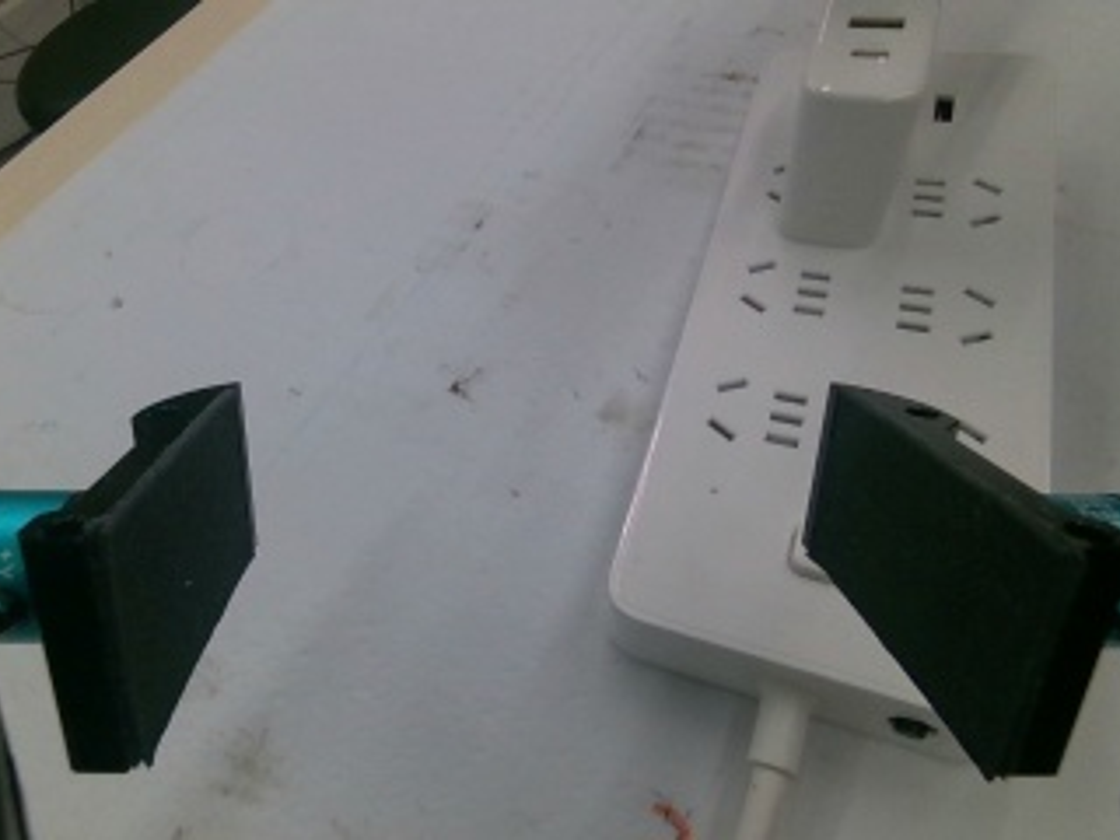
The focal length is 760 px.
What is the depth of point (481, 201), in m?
0.298
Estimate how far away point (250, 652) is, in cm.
21.3
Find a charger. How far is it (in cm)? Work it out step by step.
Location: (848, 134)
Opposite edges: (800, 107), (906, 129)
Apparent span = √((906 - 800)² + (129 - 107)²) = 108 px
Real span ≈ 2.5 cm
Depth = focal length · real span / apparent span = 760 · 2.5 / 108 = 17.6 cm
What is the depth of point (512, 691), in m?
0.194
